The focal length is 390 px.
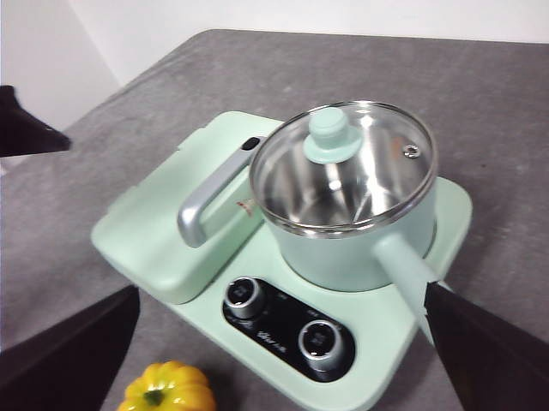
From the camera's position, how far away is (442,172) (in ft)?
1.55

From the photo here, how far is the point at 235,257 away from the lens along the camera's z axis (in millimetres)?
398

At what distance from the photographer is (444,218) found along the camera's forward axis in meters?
0.36

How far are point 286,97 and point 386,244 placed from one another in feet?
1.53

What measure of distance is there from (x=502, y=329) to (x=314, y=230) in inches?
7.72

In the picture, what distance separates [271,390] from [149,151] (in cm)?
48.0

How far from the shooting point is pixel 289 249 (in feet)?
1.07

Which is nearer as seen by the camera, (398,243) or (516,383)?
(516,383)

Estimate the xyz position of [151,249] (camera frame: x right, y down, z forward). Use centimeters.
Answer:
(-13.1, 4.6, 39.1)

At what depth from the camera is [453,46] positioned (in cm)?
65.3

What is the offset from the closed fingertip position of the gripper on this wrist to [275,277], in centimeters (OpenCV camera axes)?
(-0.6, 4.1, 24.7)

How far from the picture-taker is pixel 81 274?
1.724 feet

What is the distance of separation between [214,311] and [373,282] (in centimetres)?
14.9

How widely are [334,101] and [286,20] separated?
0.33 meters

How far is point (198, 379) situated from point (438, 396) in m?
0.20

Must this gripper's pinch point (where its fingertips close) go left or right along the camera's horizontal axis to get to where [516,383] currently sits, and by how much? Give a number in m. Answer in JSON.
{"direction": "right", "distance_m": 0.048}

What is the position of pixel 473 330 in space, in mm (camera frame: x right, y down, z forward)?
(47, 31, 95)

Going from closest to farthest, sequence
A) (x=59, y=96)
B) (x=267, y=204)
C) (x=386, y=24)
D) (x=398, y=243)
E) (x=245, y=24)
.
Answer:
1. (x=398, y=243)
2. (x=267, y=204)
3. (x=386, y=24)
4. (x=245, y=24)
5. (x=59, y=96)

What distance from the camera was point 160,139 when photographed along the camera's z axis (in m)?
0.71

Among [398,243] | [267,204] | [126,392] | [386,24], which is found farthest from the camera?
[386,24]

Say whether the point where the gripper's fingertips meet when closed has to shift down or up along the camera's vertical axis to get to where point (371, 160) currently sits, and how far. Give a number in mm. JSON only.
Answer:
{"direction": "up", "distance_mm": 64}

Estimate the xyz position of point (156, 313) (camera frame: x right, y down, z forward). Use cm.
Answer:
(-14.4, 12.7, 44.8)

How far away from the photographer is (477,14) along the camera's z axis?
2.056ft

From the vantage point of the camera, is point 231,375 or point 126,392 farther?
point 231,375

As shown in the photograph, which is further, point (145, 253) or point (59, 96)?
point (59, 96)

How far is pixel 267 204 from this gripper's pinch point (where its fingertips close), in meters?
0.20

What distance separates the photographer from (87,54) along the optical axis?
143.6 centimetres
